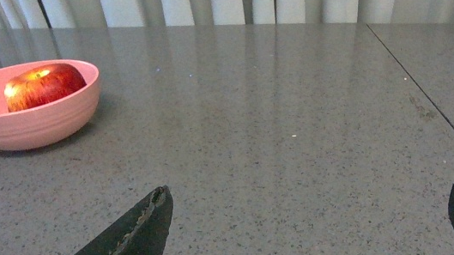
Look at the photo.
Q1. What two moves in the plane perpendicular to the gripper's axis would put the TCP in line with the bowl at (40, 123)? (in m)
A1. The sideways and vertical offset from the gripper's axis to the bowl at (40, 123) is 0.212 m to the left and 0.084 m down.

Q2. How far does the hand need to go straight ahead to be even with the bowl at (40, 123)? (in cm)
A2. Ignoring sideways offset, the bowl at (40, 123) is ahead of the fingertips along the gripper's axis by 17.8 cm.

